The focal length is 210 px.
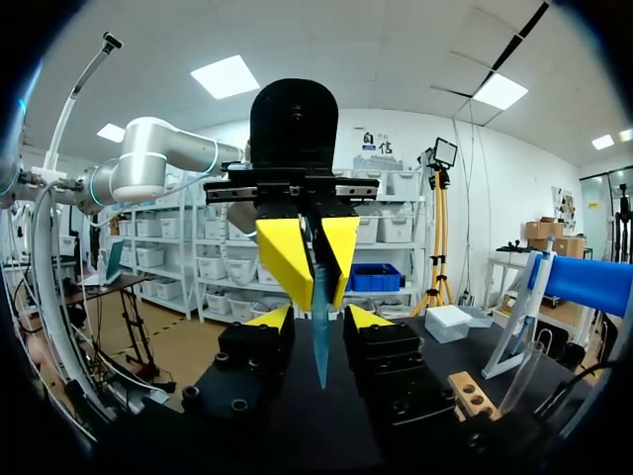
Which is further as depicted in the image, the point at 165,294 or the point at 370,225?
the point at 165,294

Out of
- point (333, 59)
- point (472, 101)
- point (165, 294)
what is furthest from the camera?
point (165, 294)

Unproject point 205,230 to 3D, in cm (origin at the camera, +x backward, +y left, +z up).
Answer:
(-202.6, 125.6, 1.2)

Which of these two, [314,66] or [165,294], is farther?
[165,294]

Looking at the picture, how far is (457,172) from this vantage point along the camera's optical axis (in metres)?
2.19

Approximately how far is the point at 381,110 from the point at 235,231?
2287 mm

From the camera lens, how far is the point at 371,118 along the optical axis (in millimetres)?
2312

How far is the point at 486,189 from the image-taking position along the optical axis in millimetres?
2138

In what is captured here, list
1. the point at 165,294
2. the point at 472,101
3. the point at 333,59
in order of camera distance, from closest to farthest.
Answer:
the point at 333,59 < the point at 472,101 < the point at 165,294

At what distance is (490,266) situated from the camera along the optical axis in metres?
1.93

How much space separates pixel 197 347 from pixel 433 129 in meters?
3.64

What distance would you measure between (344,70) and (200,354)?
2965 mm

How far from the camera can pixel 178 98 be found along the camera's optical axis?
1713 millimetres

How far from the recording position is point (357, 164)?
2313 millimetres

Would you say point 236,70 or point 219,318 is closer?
point 236,70

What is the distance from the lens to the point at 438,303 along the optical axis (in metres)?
1.56

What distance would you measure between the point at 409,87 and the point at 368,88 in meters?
0.48

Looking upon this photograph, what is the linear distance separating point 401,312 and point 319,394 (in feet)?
5.66

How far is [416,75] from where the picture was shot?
1531 mm

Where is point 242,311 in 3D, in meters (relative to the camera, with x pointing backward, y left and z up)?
(-1.889, 0.784, -0.805)

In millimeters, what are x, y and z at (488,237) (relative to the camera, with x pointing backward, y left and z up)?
(-2130, -2239, -79)

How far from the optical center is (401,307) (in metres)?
1.88

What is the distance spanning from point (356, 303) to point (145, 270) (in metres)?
2.76
